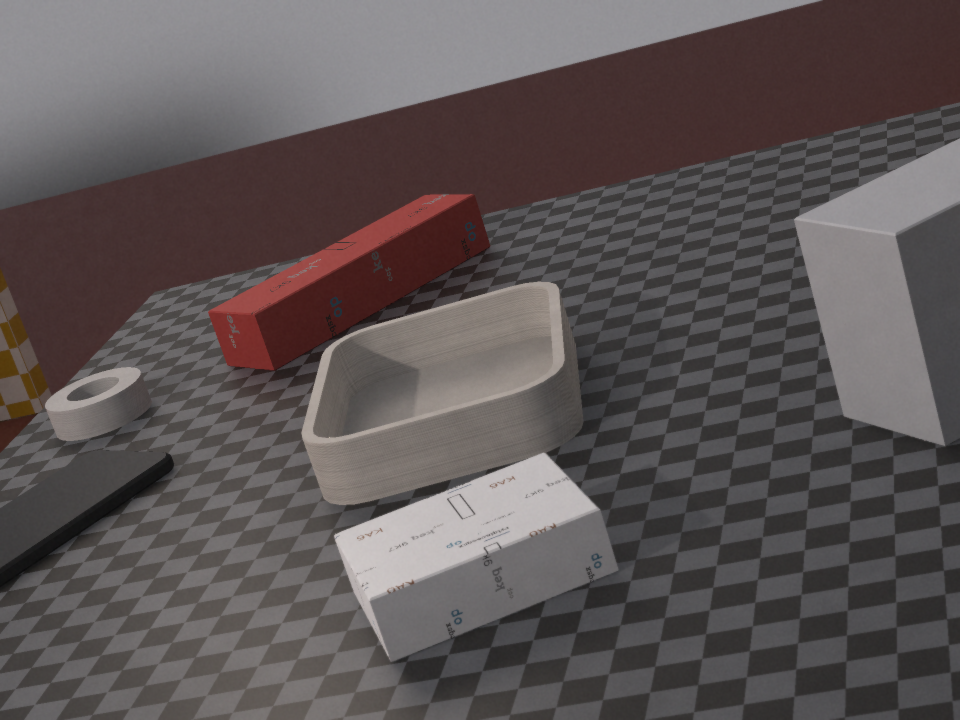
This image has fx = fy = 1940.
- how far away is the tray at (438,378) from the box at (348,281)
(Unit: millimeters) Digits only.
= 158
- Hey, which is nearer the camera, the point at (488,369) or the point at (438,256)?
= point at (488,369)
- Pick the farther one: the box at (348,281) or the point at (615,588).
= box at (348,281)
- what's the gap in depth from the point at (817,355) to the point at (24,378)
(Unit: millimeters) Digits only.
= 3050
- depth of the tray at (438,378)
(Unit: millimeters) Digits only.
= 1017
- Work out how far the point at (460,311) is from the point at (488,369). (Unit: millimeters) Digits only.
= 40
